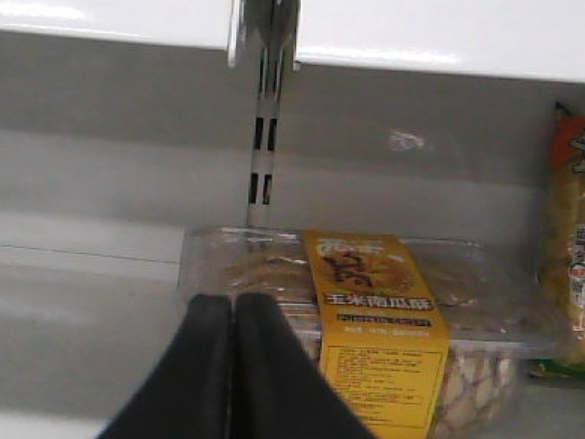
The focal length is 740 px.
Prompt: How far into the scene is point (83, 194), counting from the camera? Answer in a sentence.
Response: The camera is 64.7 cm from point (83, 194).

Prompt: Looking at this photo, what's the depth of point (248, 101)? Tell me briefly.
Response: About 60.8 cm from the camera.

Prompt: How far is it from point (145, 110) over to point (289, 160)? Tell me briefly.
Response: Somewhere around 12.9 cm.

Prompt: what's the real distance point (83, 194) to point (475, 6)
Tell me briefly.
Response: Around 49.0 cm, point to point.

Prompt: Please report the distance between the lens and point (442, 136). Answer in a sentence.
Response: That's 61.3 cm.

Prompt: Camera distance of point (289, 160)? Tell me briefly.
Response: 62.6 cm from the camera.

